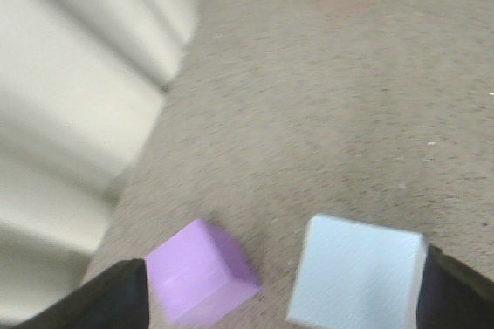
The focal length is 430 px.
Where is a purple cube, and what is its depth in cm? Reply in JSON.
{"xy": [201, 274], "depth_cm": 31.7}
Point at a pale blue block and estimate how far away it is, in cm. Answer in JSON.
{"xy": [358, 285], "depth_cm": 21.4}
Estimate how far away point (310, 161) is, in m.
0.387
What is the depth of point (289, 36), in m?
0.445
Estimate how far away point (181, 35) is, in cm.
48.4
